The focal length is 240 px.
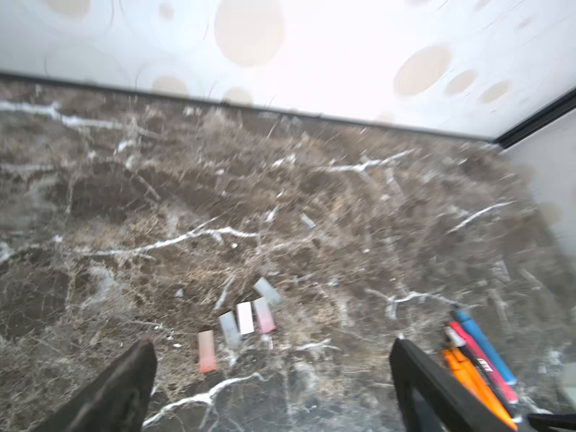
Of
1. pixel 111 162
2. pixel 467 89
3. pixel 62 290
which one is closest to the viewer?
pixel 62 290

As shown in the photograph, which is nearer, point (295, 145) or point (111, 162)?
point (111, 162)

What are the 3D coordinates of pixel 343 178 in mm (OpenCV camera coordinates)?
(95, -61, 429)

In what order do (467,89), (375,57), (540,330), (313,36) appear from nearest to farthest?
(313,36) < (375,57) < (540,330) < (467,89)

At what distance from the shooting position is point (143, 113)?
1.106ft

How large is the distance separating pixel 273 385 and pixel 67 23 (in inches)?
18.71

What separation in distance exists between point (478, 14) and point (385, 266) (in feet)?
1.308

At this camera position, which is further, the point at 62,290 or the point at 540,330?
the point at 540,330

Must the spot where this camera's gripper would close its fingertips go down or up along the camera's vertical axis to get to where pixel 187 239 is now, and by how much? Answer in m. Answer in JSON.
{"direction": "up", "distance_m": 0.023}

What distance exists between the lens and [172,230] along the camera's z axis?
11.43 inches

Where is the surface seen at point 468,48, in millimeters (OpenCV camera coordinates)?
(321, -280, 452)

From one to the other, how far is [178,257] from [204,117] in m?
0.212

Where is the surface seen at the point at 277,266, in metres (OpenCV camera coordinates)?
(-0.015, 0.063, 0.322)

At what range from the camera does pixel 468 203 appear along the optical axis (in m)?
0.528

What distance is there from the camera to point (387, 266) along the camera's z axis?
38.9cm

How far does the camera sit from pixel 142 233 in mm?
277

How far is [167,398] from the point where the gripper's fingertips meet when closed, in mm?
210

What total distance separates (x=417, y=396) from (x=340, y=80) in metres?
0.472

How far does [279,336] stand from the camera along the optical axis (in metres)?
0.290

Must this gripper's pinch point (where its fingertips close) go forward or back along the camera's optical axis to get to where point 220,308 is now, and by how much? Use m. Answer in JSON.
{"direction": "forward", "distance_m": 0.183}

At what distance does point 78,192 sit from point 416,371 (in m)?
0.350

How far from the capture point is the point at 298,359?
0.946ft

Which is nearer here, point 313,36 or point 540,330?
point 313,36

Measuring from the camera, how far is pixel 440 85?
51.6cm

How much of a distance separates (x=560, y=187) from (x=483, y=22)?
483 millimetres

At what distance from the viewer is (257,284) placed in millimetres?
295

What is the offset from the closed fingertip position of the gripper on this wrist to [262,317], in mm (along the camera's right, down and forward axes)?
(-25, 60, 184)
